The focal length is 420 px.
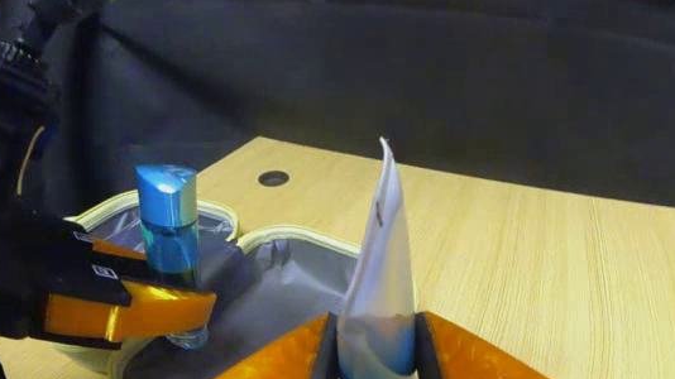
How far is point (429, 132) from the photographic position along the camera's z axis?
640 millimetres

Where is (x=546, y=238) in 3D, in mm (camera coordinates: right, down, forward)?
(288, 79, 523)

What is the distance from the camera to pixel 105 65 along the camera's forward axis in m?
0.803

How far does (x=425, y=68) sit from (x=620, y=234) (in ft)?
1.325

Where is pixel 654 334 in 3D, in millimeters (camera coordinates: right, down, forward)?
(357, 197, 347)

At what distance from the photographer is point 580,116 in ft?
1.680

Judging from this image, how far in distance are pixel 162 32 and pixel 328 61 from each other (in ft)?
1.234

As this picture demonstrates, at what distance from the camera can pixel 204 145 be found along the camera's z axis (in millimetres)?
841

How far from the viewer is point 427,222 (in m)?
0.575

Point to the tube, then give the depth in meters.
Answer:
(379,282), 0.124 meters

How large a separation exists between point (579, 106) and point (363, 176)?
14.41 inches

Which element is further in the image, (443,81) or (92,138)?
(92,138)

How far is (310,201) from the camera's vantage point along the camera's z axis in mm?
635

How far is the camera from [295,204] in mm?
630

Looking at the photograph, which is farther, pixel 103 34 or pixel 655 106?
pixel 103 34

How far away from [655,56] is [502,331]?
446mm

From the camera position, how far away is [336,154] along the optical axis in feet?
2.494

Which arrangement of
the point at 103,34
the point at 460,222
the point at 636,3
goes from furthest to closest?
1. the point at 103,34
2. the point at 460,222
3. the point at 636,3
